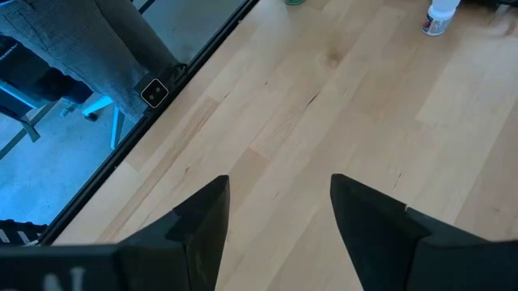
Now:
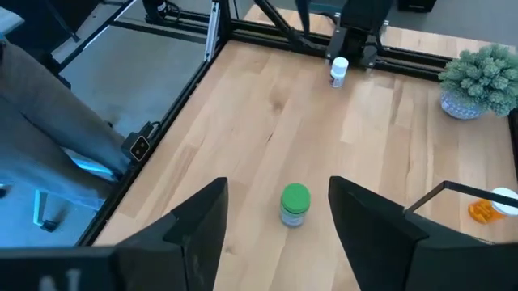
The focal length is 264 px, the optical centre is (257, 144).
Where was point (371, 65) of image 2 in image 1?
[509, 1]
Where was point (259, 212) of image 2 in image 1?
[273, 197]
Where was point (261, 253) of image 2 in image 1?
[262, 251]
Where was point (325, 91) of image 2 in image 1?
[413, 41]
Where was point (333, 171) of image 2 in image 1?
[394, 161]
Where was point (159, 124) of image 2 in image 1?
[186, 66]
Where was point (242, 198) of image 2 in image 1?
[256, 174]
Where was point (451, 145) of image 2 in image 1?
out of view
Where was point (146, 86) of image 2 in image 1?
hidden
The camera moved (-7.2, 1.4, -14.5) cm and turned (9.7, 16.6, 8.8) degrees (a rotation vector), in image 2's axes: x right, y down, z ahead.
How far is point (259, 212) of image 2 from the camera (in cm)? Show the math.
In image 1: (273, 197)
Lens distortion: small
Without the rotation = (273, 197) rotated by (-9.7, -16.6, -8.8) degrees = (207, 250)
Shift in x = 207 - 259 = -52 px
Pixels from centre = 207 - 257 = -50 px
Depth = (focal length * move right - pixels from centre * move ahead) / shift = (264 * (-7.2) - (-50) * (-14.5)) / (-52) = (-1900.8 - 725) / (-52) = -2625.8 / (-52) = 50.5 cm
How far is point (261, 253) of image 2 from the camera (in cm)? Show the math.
In image 1: (262, 251)
Lens distortion: small
Without the rotation = (262, 251) rotated by (-9.7, -16.6, -8.8) degrees = (203, 316)
Shift in y = 316 - 253 = 63 px
Pixels from centre = 316 - 144 = 172 px
Depth = (focal length * move down - pixels from centre * move ahead) / shift = (264 * 1.4 - 172 * (-14.5)) / 63 = (369.6 - (-2494)) / 63 = 2863.6 / 63 = 45.5 cm
